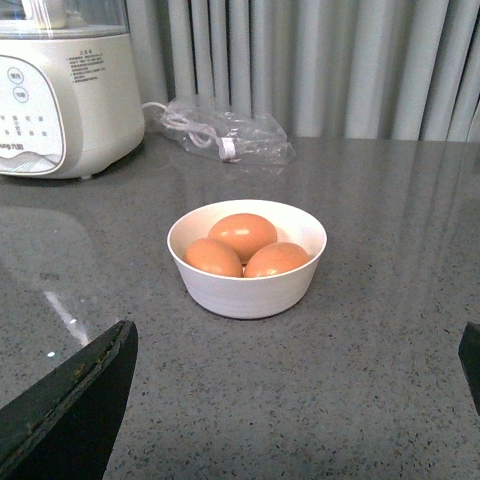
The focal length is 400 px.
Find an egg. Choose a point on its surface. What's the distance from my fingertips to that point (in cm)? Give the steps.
Where the fingertips would meet: pixel (291, 334), depth ≈ 10.0 cm
Egg: pixel (280, 257), depth ≈ 27.9 cm
Forward = object depth - fingertip depth = 27.9 - 10.0 = 17.9 cm
Right of the fingertips ≈ 0.7 cm
Down from the fingertips ≈ -1.4 cm
Distance = √(forward² + right² + down²) = √(17.9² + 0.7² + (-1.4)²) = 18.0 cm
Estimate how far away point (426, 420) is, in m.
0.217
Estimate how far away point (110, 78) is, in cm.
48.2
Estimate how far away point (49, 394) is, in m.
0.072
